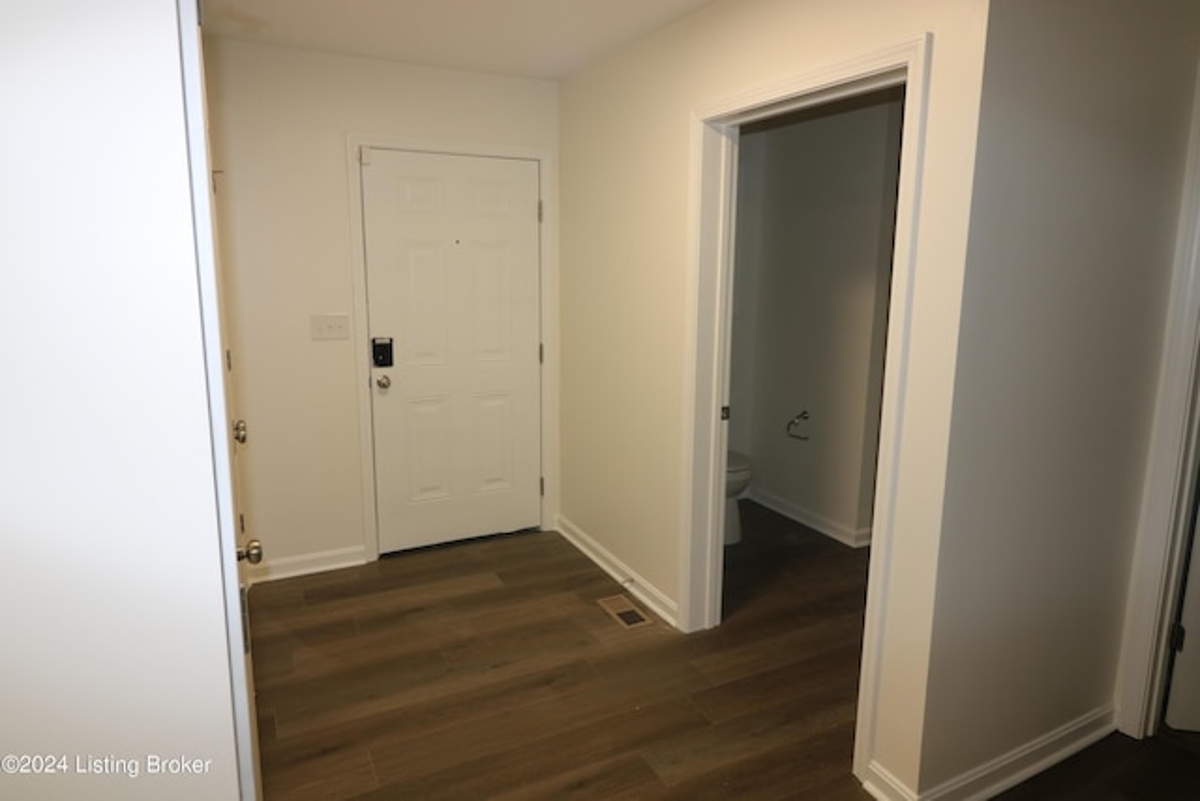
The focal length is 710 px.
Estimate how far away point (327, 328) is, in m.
3.260
